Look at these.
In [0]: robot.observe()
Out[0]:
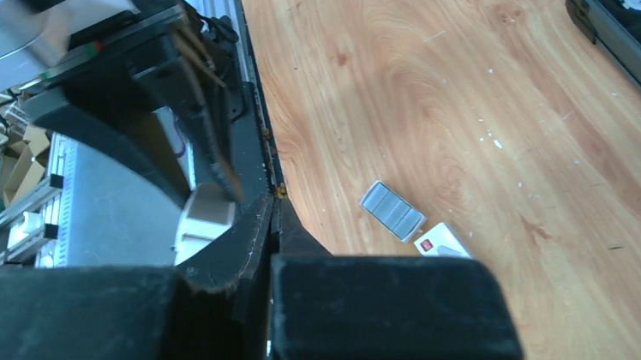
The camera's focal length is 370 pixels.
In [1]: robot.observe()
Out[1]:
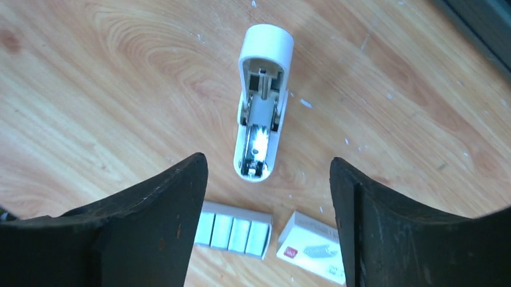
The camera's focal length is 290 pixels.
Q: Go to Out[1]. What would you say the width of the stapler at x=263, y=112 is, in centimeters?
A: 3 cm
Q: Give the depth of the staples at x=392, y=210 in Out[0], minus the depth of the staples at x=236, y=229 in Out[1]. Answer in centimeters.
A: 13 cm
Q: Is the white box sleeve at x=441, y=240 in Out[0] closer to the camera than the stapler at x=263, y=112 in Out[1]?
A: Nope
